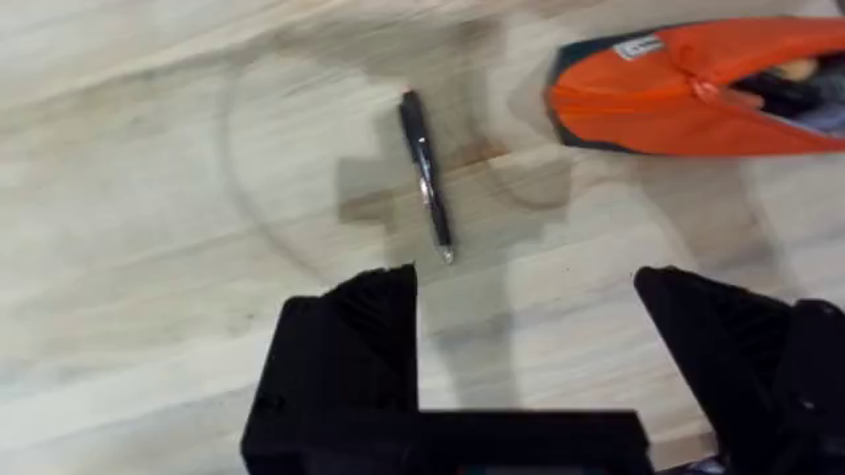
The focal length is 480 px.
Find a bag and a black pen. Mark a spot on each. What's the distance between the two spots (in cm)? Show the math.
Bag: at (650, 96), depth ≈ 30.2 cm
Black pen: at (412, 114), depth ≈ 37.2 cm
Offset in the image plane ≈ 15.0 cm
Depth offset = 37.2 − 30.2 = 7.0 cm
Total distance = √(offset in the image plane² + depth offset²) = √(15.0² + 7.0²) = 16.6 cm
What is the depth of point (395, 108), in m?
0.380
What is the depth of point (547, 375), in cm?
45.6
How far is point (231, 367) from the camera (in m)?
0.433
